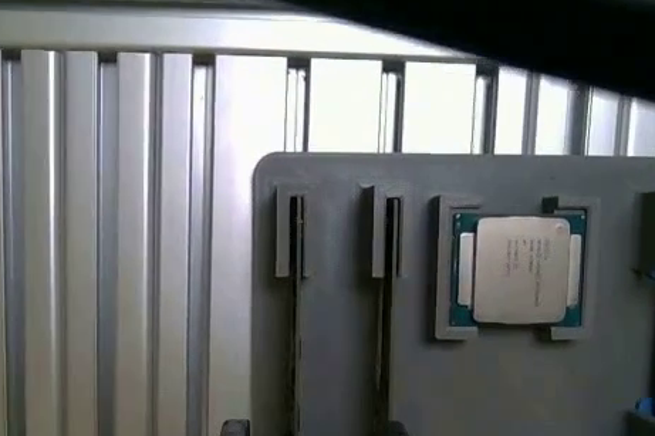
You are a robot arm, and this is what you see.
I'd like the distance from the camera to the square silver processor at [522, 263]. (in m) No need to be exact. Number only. 0.22
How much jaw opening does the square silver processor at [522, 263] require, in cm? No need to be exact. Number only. 4
